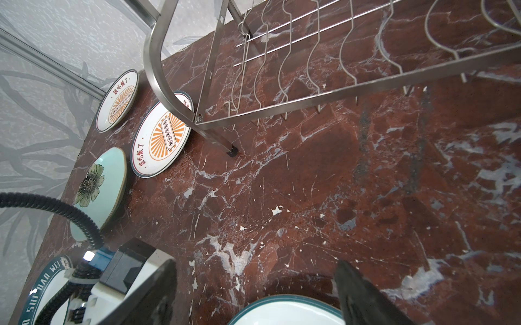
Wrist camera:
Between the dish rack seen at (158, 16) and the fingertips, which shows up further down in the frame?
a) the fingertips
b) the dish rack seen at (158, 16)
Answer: a
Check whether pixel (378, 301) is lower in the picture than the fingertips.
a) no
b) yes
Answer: b
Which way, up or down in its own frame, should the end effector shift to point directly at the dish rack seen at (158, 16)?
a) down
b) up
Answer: b
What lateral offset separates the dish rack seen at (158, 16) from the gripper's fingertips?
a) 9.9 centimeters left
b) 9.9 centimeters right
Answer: a
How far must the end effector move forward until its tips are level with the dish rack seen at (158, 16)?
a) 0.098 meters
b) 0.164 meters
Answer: b
